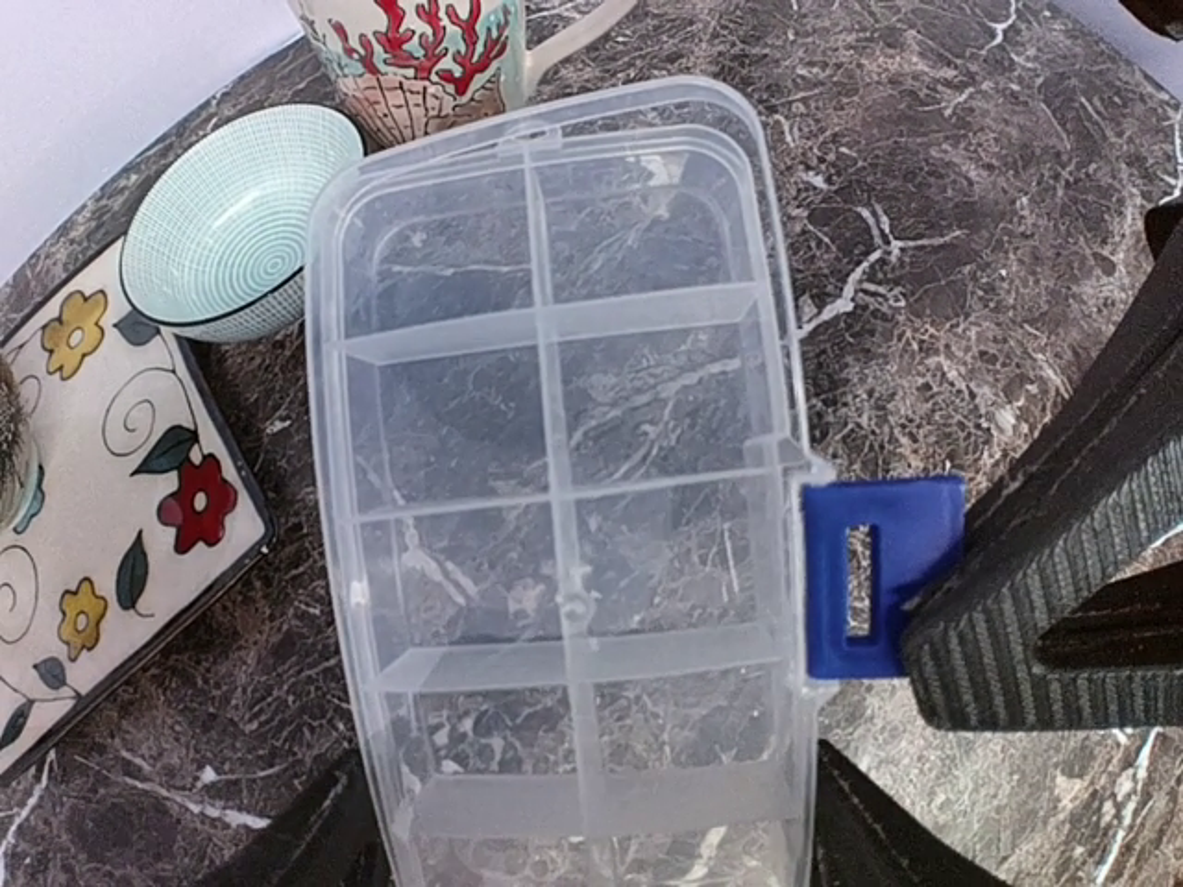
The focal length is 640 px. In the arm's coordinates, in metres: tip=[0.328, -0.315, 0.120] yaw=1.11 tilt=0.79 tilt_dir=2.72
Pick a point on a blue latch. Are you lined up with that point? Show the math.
Blue latch: at (914, 518)
Going straight down, the gripper lands at: (590, 782)
Error right in the picture ≈ 0.039 m
Error up in the picture ≈ 0.032 m
Picture right, in the arm's axes = (cos(yaw), sin(yaw)) = (cos(1.11), sin(1.11)) = (0.445, 0.896)
Picture up, in the arm's axes = (-sin(yaw), cos(yaw)) = (-0.896, 0.445)
Move = error right · picture right + error up · picture up = 0.039 · (0.445, 0.896) + 0.032 · (-0.896, 0.445) = (-0.011, 0.049) m
Target = tip + move = (0.328, -0.315) + (-0.011, 0.049) = (0.317, -0.266) m
Length of the move = √((-0.011)² + 0.049²) = 0.050 m
Lined up (within 0.02 m)? 0.050 ≥ 0.02, so no
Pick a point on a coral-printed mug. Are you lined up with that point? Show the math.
Coral-printed mug: at (416, 65)
Going straight down, the gripper lands at: (590, 782)
Error right in the picture ≈ -0.056 m
Error up in the picture ≈ 0.212 m
Picture right, in the arm's axes = (cos(yaw), sin(yaw)) = (cos(1.11), sin(1.11)) = (0.445, 0.896)
Picture up, in the arm's axes = (-sin(yaw), cos(yaw)) = (-0.896, 0.445)
Move = error right · picture right + error up · picture up = -0.056 · (0.445, 0.896) + 0.212 · (-0.896, 0.445) = (-0.215, 0.044) m
Target = tip + move = (0.328, -0.315) + (-0.215, 0.044) = (0.113, -0.271) m
Length of the move = √((-0.215)² + 0.044²) = 0.219 m
Lined up (within 0.02 m)? 0.219 ≥ 0.02, so no
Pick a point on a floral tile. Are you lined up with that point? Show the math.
Floral tile: at (145, 518)
Going straight down, the gripper lands at: (590, 782)
Error right in the picture ≈ -0.183 m
Error up in the picture ≈ 0.071 m
Picture right, in the arm's axes = (cos(yaw), sin(yaw)) = (cos(1.11), sin(1.11)) = (0.445, 0.896)
Picture up, in the arm's axes = (-sin(yaw), cos(yaw)) = (-0.896, 0.445)
Move = error right · picture right + error up · picture up = -0.183 · (0.445, 0.896) + 0.071 · (-0.896, 0.445) = (-0.145, -0.132) m
Target = tip + move = (0.328, -0.315) + (-0.145, -0.132) = (0.183, -0.447) m
Length of the move = √((-0.145)² + (-0.132)²) = 0.196 m
Lined up (within 0.02 m)? 0.196 ≥ 0.02, so no
